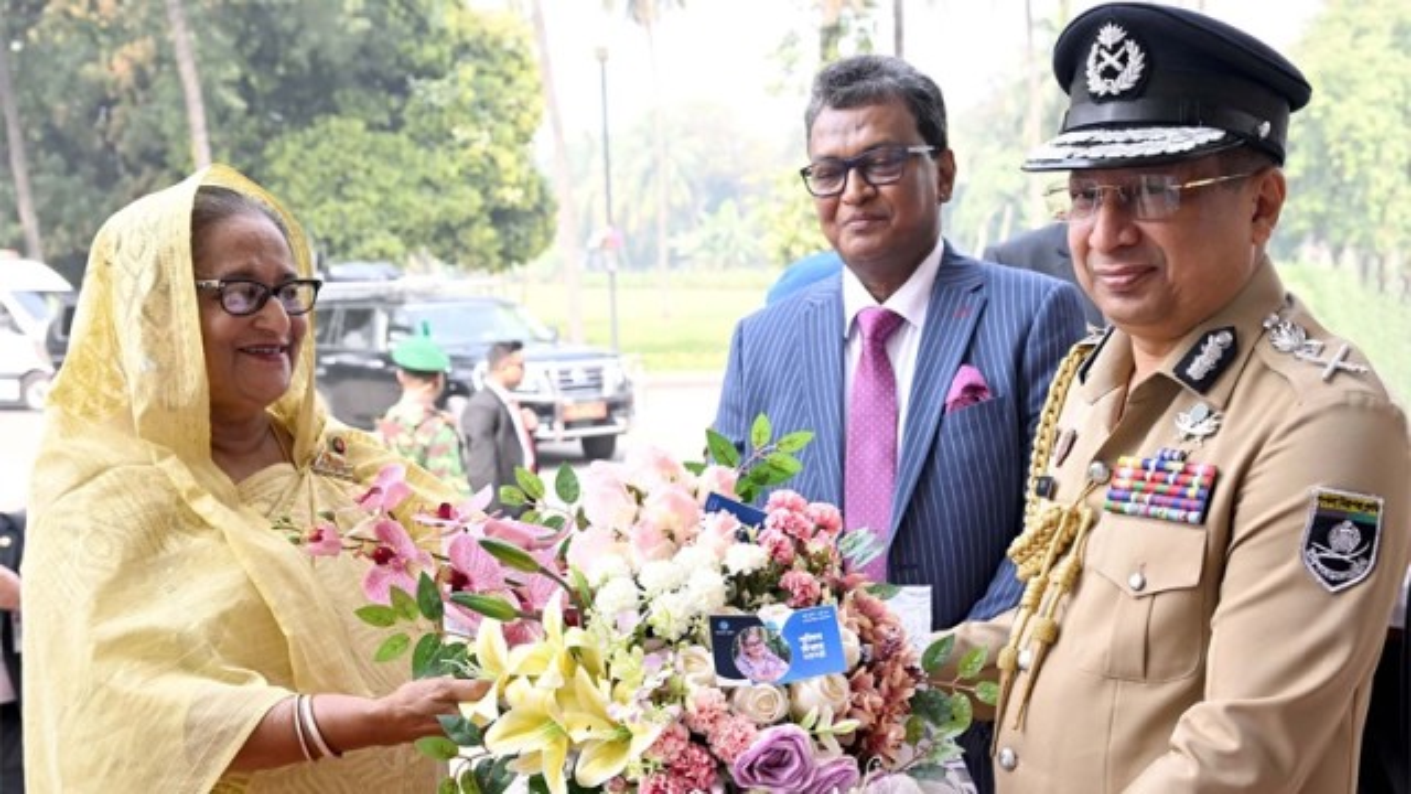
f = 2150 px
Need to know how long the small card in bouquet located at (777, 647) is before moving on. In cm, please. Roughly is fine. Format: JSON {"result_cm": 9}
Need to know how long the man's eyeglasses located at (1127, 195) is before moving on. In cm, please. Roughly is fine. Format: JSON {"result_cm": 16}
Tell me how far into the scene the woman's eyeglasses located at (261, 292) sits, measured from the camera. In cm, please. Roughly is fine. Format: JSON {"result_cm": 188}
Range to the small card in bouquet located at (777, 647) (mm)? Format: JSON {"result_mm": 1501}
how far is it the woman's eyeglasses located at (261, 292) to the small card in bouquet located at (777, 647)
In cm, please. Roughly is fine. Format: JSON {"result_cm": 64}
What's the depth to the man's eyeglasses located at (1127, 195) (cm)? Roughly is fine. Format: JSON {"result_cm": 165}
